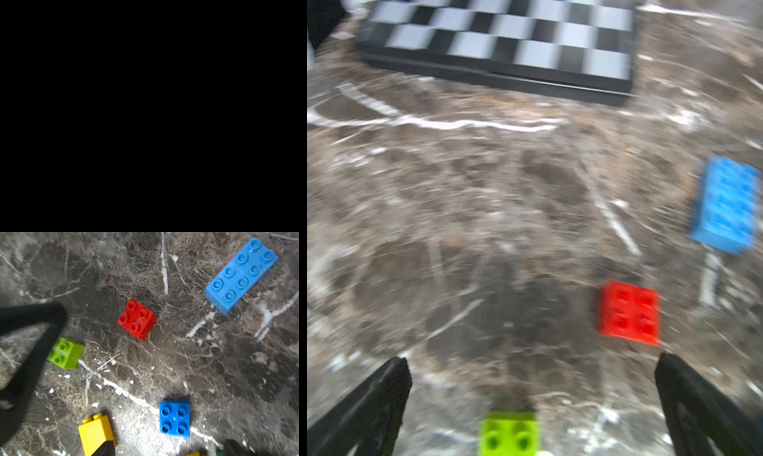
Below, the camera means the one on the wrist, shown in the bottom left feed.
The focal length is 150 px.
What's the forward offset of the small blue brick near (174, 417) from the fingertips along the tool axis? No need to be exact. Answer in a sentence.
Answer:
Looking down the gripper's axis, the fingertips are behind the small blue brick near (174, 417) by 5 cm.
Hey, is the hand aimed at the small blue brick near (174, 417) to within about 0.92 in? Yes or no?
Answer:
No.
